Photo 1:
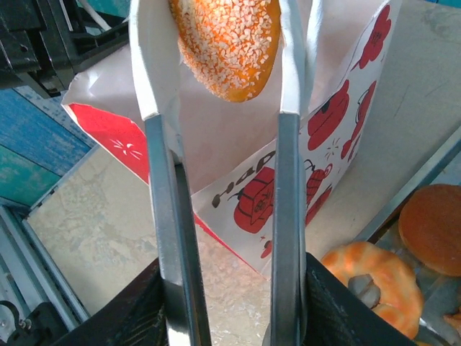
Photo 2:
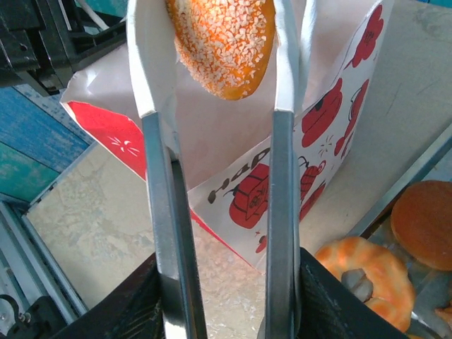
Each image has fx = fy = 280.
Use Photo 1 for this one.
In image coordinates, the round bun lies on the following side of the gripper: right.
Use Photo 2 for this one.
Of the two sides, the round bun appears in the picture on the right.
